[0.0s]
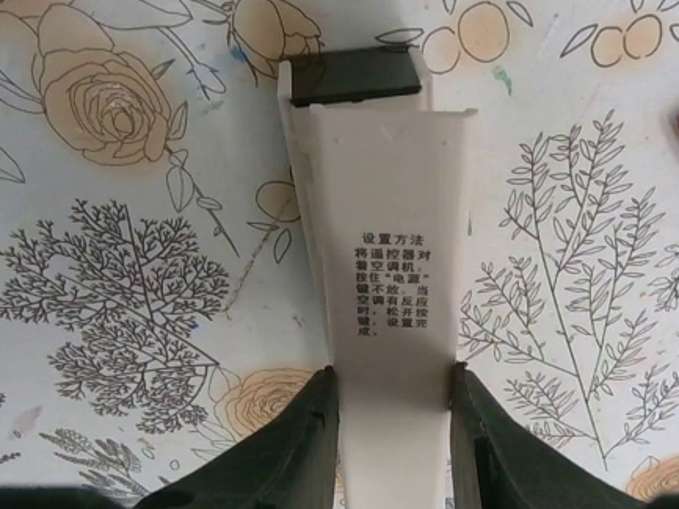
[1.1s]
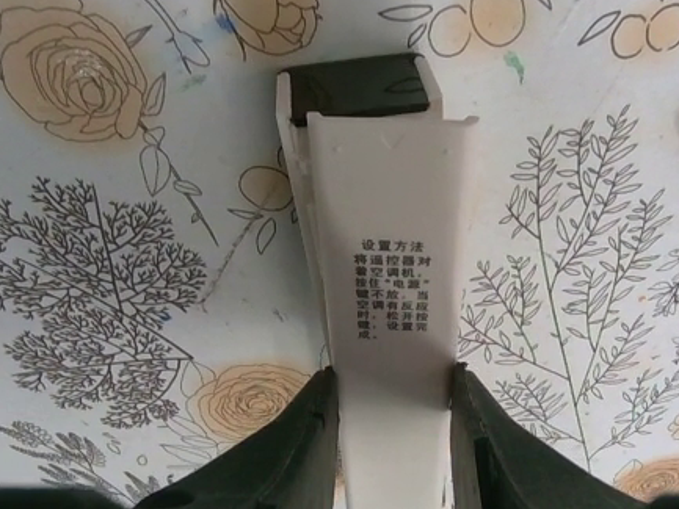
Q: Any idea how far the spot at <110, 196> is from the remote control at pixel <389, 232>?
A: 65 millimetres
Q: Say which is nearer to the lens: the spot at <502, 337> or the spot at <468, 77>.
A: the spot at <468, 77>
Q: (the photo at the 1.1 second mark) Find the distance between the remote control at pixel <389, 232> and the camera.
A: 117 millimetres
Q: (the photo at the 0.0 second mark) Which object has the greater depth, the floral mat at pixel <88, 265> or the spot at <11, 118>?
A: the floral mat at pixel <88, 265>
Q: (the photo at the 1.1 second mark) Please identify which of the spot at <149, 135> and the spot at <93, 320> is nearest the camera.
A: the spot at <149, 135>
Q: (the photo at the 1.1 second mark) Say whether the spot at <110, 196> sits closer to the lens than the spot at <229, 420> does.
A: yep
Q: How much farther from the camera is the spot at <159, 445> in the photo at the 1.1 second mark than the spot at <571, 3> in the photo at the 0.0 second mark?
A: 68 millimetres
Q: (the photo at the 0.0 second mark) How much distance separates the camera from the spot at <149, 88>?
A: 138 millimetres
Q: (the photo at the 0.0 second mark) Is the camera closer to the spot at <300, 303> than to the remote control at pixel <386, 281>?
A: nope
